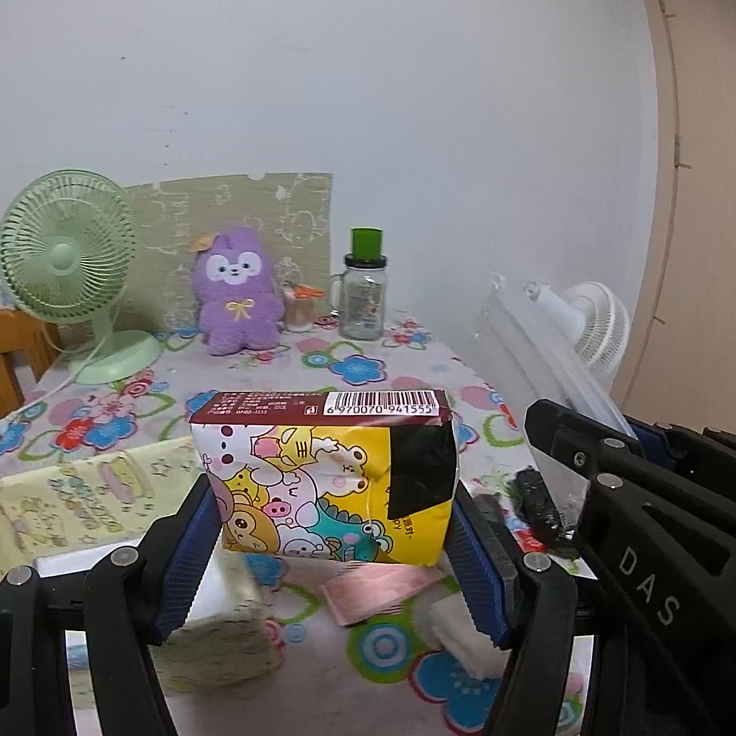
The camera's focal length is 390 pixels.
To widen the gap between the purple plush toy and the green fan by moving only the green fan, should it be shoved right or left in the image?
Left

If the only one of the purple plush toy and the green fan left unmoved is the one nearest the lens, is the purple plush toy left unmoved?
No

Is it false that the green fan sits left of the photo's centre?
No

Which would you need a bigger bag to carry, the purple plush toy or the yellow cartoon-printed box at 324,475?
The purple plush toy

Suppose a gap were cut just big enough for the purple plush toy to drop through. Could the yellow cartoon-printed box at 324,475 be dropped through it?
Yes

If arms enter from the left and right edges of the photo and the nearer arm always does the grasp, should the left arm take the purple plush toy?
Yes

